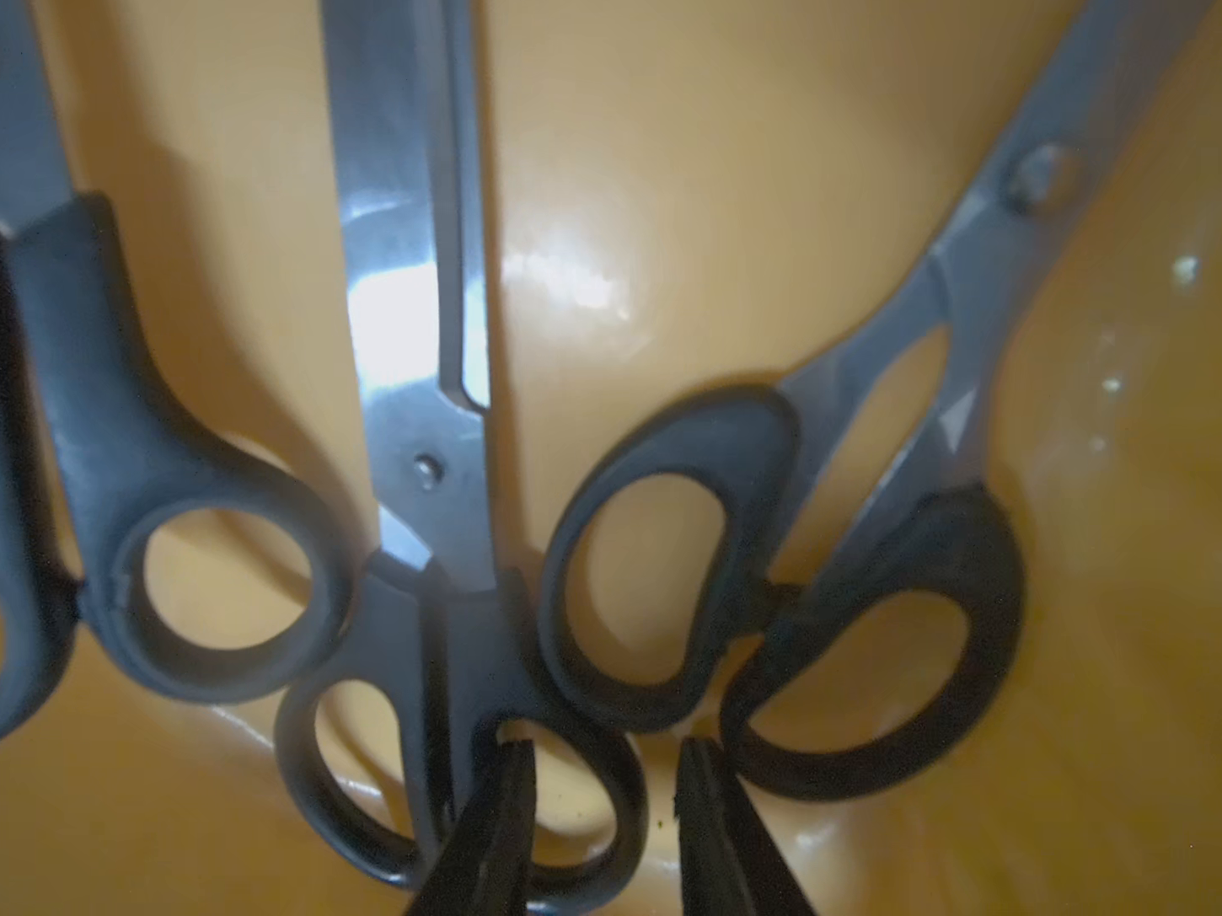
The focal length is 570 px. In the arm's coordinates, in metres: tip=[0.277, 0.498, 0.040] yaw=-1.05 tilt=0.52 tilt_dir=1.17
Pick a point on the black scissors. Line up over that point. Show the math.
Black scissors: at (441, 636)
Spot straight below the gripper: (617, 748)
Gap right in the picture ≈ -0.026 m
Gap up in the picture ≈ 0.019 m
Picture right, in the arm's axes = (cos(yaw), sin(yaw)) = (cos(-1.05), sin(-1.05)) = (0.498, -0.867)
Picture up, in the arm's axes = (-sin(yaw), cos(yaw)) = (0.867, 0.498)
Move = gap right · picture right + gap up · picture up = -0.026 · (0.498, -0.867) + 0.019 · (0.867, 0.498) = (0.004, 0.032) m
Target = tip + move = (0.277, 0.498) + (0.004, 0.032) = (0.281, 0.530) m
Length of the move = √(0.004² + 0.032²) = 0.032 m
Lined up before moving (within 0.02 m)? 0.032 ≥ 0.02, so no
